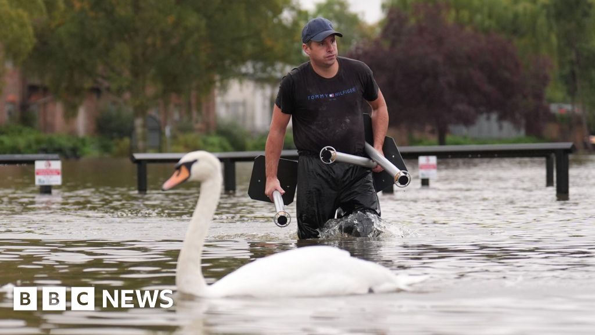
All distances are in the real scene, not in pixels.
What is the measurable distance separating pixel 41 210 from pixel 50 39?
43.8m

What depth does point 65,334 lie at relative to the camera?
6895mm

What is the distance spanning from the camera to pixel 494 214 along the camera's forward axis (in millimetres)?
17516

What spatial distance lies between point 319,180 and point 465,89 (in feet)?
200

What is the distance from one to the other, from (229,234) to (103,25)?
157 feet

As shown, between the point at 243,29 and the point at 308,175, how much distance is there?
5180 cm

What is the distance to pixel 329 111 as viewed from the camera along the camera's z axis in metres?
11.6

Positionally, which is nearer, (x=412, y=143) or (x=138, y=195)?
(x=138, y=195)

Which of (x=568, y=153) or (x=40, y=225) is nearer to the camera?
(x=40, y=225)

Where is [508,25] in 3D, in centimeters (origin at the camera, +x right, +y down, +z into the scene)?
(1222, -824, 7550)

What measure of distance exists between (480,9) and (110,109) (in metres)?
22.9

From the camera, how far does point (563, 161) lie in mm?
23016

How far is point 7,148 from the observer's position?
201 feet

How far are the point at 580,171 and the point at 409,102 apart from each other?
36292 millimetres

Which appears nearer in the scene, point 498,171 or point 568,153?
point 568,153

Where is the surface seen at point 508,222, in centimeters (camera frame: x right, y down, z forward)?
(256, 66, 1576)

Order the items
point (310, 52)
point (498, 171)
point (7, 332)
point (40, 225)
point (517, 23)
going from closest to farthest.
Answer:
1. point (7, 332)
2. point (310, 52)
3. point (40, 225)
4. point (498, 171)
5. point (517, 23)

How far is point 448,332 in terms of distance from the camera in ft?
22.1

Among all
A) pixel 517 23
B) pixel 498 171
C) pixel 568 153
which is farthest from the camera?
pixel 517 23

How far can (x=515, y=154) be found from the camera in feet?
78.6

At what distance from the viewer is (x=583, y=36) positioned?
3034 inches

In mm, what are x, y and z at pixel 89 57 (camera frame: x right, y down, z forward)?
(-9746, -5166, 61062)

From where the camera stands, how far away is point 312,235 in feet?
40.4
